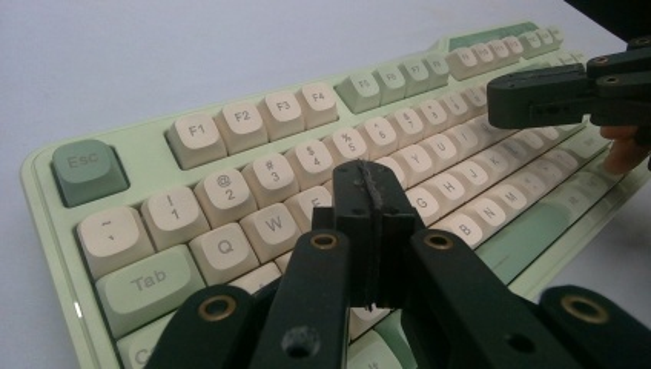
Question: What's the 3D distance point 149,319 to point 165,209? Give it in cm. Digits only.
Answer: 3.3

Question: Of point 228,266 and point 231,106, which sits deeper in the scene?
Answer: point 231,106

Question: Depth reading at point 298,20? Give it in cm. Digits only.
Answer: 25.6

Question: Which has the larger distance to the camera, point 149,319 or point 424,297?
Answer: point 149,319

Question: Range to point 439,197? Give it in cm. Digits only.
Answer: 14.8

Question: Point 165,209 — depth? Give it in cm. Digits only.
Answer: 10.9

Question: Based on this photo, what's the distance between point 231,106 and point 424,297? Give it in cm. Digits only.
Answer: 10.4

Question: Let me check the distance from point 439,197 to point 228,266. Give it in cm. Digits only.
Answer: 9.4

